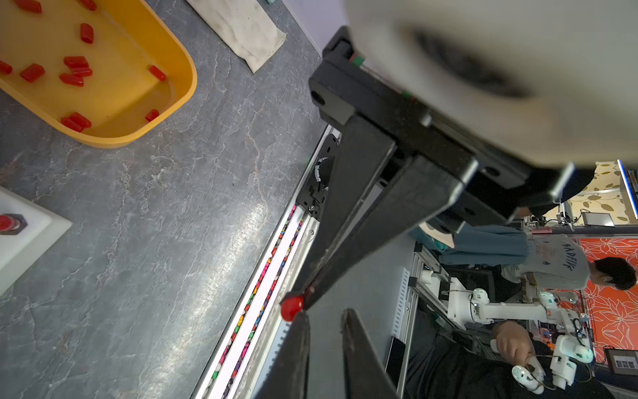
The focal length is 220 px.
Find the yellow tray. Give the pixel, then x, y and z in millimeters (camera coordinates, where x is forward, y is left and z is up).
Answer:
(103,140), at (229, 223, 54)

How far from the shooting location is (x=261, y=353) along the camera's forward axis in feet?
1.256

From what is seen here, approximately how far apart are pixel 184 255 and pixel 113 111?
0.196 metres

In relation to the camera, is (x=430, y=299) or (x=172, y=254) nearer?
(x=172, y=254)

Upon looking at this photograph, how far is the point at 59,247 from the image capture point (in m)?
0.244

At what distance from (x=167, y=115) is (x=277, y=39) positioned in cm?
30.9

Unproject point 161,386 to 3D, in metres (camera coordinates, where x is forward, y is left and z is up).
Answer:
(0.288, 0.207, -0.229)

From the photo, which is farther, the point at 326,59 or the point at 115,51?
the point at 115,51

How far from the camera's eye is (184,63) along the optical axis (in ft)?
0.978

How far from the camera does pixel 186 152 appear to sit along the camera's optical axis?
33.8 centimetres

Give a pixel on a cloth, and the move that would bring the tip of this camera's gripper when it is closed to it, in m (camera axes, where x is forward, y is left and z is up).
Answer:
(241,27), offset (0.318, 0.148, 0.343)

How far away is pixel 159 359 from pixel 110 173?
9.06 inches

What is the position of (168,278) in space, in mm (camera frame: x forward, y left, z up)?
(306, 209, -104)

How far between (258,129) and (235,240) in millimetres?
195

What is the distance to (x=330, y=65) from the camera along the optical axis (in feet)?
0.279

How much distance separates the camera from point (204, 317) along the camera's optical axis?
1.079 ft

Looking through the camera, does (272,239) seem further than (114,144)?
Yes

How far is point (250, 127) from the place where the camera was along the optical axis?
413mm

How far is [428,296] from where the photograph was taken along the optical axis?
790 mm
